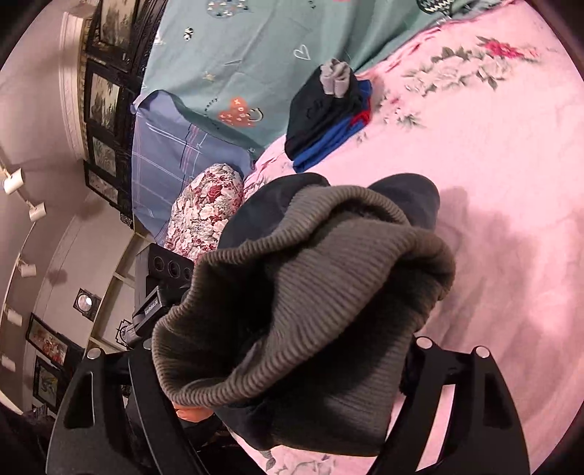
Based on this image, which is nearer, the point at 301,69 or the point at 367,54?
the point at 367,54

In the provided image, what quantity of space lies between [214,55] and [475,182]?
2.419 feet

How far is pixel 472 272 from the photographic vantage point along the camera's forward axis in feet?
0.404

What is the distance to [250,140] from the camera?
0.813 m

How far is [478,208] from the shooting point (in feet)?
0.450

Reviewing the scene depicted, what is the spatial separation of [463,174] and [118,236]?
9.281 ft

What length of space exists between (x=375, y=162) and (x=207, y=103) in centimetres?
67.5

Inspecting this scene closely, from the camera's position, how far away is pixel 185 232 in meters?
0.813

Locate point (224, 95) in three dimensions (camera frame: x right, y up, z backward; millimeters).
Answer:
(-219, 485, -626)

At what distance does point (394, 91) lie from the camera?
321 millimetres

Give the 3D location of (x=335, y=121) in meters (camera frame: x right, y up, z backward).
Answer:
(0.087, 0.220, -0.376)

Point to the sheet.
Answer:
(511,219)

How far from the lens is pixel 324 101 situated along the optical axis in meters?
0.351

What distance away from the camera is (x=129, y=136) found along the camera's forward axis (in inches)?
39.84

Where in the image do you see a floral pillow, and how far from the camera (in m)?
(207, 211), 0.780 m

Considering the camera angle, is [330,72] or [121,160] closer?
[330,72]

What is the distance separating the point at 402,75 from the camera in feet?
1.028

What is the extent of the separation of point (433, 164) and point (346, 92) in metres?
0.228

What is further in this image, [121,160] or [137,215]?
[137,215]
